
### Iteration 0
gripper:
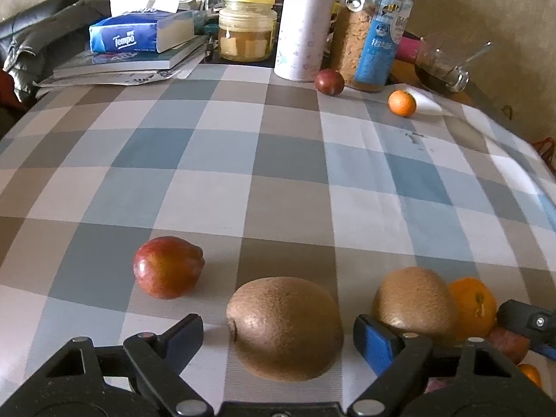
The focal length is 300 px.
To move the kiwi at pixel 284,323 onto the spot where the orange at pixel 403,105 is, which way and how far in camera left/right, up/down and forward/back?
152 millimeters right, 211 millimeters up, 208 millimeters forward.
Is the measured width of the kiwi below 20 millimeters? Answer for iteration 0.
No.
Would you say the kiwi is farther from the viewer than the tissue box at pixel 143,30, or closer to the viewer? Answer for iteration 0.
Closer.

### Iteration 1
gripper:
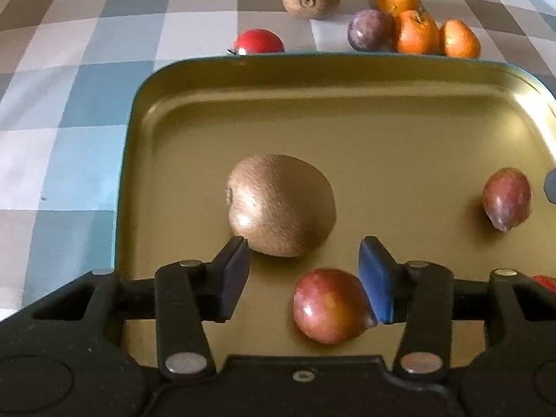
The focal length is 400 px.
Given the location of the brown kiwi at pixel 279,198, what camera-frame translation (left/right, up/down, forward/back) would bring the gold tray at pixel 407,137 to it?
81 millimeters left, 30 millimeters down, 87 millimeters back.
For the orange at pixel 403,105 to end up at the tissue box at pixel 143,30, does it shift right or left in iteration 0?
Left.
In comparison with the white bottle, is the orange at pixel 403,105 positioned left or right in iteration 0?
Right.
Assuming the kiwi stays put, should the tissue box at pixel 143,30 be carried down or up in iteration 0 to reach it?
Down.
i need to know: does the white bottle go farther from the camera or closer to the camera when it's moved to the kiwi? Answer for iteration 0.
Closer.
